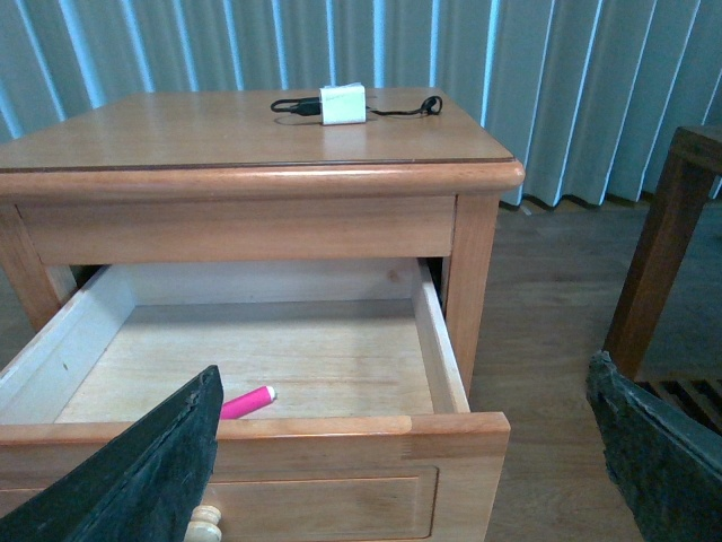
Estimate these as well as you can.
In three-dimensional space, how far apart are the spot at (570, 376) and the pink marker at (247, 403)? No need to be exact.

About 67 cm.

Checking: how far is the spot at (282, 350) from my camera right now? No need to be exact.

About 46 cm.

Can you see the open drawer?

Yes.

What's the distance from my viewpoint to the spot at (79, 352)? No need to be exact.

About 42 cm.

